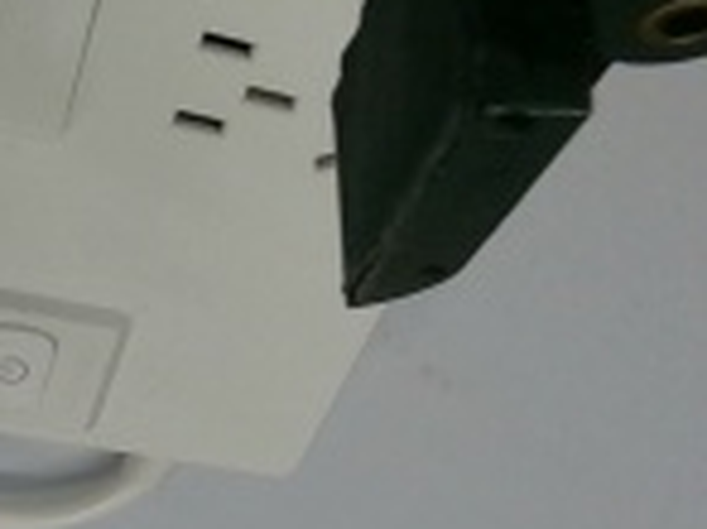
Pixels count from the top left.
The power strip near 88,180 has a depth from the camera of 16 centimeters.
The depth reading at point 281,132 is 16 centimeters.
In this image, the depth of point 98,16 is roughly 14 centimeters.
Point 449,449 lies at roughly 25 centimeters from the camera.
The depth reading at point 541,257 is 22 centimeters.
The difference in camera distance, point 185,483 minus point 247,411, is 4 centimeters.
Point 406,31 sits 8 centimeters from the camera.
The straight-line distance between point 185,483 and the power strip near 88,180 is 10 centimeters.
